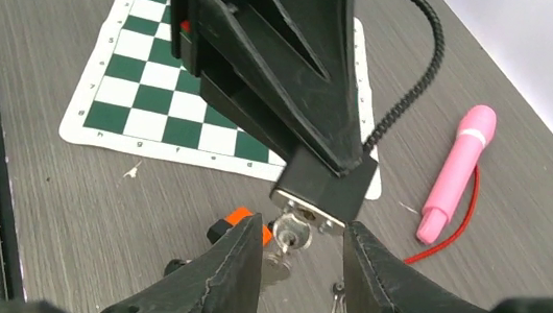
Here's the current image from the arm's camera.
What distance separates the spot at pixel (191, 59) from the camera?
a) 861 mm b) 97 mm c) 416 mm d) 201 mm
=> d
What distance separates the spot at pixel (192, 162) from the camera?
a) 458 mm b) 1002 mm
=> a
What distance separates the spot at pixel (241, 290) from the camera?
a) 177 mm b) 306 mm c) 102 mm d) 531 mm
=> c
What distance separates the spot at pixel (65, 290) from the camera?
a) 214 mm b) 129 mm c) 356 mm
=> c
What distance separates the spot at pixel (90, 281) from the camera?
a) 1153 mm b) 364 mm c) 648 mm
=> b
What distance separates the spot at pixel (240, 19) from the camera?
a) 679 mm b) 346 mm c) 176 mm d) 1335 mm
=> c
